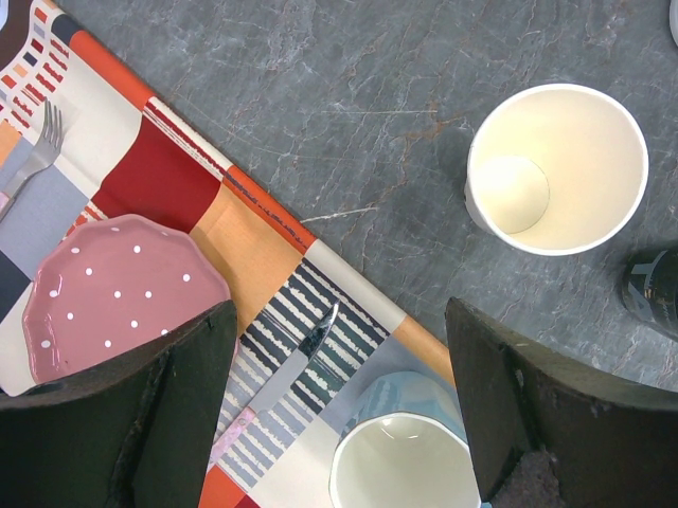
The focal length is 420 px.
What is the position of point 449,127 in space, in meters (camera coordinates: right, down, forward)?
(0.082, -0.101, 0.327)

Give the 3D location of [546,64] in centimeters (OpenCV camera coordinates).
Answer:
(15.4, -14.7, 31.5)

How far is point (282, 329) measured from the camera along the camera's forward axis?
346 mm

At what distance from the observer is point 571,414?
6.8cm

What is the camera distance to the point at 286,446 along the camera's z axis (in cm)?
34.9

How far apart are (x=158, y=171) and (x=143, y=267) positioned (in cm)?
8.3

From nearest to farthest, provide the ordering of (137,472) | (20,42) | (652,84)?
(137,472) → (652,84) → (20,42)

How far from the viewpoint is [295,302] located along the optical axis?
0.344m

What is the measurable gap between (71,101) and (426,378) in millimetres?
390

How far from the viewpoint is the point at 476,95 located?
1.061 feet

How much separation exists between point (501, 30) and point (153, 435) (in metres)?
0.355

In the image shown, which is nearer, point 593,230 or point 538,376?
point 538,376

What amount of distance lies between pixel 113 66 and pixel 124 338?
23.5 cm

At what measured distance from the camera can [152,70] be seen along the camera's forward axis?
36.2 centimetres

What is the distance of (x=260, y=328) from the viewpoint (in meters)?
0.349

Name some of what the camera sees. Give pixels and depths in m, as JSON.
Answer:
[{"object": "striped placemat", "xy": [148, 175], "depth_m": 0.360}, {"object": "dotted pink plate", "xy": [107, 291], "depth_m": 0.361}, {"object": "blue mug", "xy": [408, 407], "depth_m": 0.233}]

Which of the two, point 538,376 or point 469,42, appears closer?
point 538,376

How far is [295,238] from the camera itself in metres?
0.331
